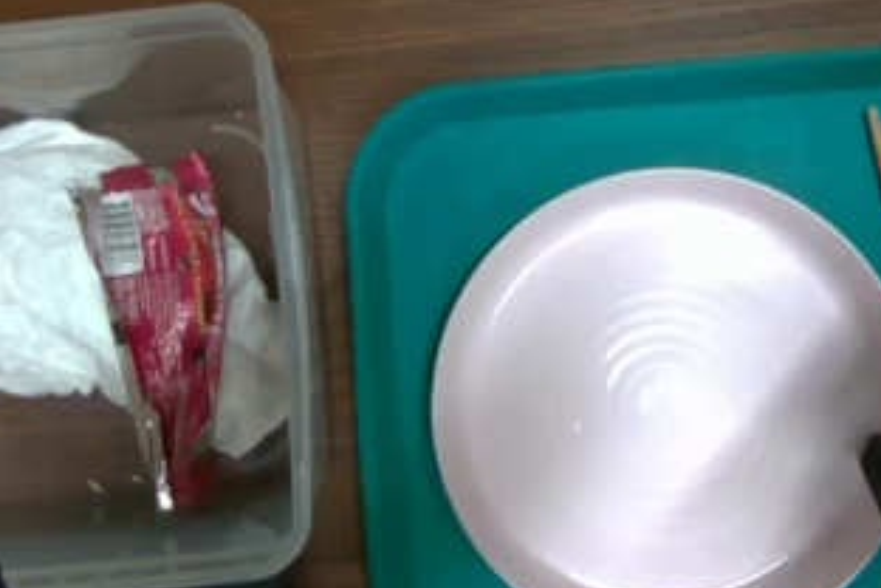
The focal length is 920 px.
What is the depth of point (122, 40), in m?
0.304
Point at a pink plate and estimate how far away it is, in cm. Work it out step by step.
Pixel: (679, 354)
Edges: (441, 339), (855, 463)
Size in pixels = sqrt((855 - 441)^2 + (463 - 339)^2) = 432 px
True size ≈ 17.4 cm
Distance from the camera = focal length * true size / size in pixels = 920 * 17.4 / 432 = 37.1 cm
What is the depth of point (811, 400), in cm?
36.9
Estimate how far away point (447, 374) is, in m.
0.377
